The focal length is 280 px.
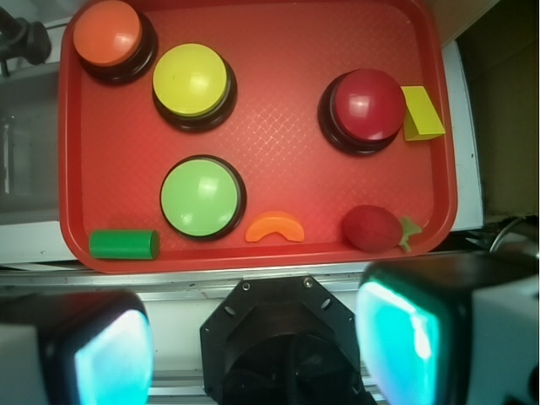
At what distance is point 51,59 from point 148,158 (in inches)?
6.23

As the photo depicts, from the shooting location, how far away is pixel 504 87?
26.4cm

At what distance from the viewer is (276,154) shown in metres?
0.28

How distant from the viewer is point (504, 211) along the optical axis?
0.918 ft

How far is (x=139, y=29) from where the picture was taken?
25.2 cm

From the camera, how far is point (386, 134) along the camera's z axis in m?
0.26

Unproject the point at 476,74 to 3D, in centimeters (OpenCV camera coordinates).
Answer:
(24.7, -14.8, 28.8)

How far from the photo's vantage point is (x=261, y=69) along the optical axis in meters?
0.28

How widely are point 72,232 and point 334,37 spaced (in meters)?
0.33

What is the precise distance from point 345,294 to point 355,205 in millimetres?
89

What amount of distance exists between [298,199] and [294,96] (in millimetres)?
106

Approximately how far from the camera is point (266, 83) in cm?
28.3

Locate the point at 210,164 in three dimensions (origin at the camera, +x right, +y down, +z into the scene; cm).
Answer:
(-4.1, -3.8, 25.1)

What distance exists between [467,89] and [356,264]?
0.775 ft

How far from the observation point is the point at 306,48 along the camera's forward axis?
0.939 ft

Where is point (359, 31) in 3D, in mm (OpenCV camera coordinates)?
(111, -189, 289)

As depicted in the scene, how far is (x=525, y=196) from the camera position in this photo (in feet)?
0.86

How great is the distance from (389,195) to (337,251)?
0.08m
